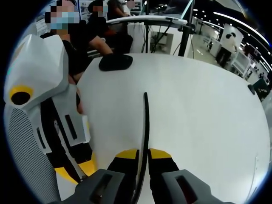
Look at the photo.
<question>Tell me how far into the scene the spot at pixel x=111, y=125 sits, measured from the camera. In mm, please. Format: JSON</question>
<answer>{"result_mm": 144}</answer>
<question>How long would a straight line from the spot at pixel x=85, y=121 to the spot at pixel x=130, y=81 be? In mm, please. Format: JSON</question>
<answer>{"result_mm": 144}</answer>
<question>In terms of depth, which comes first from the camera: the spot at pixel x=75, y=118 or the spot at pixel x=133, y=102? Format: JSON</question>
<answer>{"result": "spot at pixel x=75, y=118"}</answer>
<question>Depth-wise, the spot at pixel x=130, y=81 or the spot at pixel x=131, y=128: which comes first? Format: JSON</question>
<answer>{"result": "spot at pixel x=131, y=128"}</answer>
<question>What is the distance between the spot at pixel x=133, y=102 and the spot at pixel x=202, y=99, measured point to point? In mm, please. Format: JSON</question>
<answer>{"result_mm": 162}</answer>
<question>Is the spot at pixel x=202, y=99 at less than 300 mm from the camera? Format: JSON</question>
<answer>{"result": true}</answer>
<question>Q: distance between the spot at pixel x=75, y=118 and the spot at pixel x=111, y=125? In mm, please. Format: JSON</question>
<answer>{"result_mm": 75}</answer>
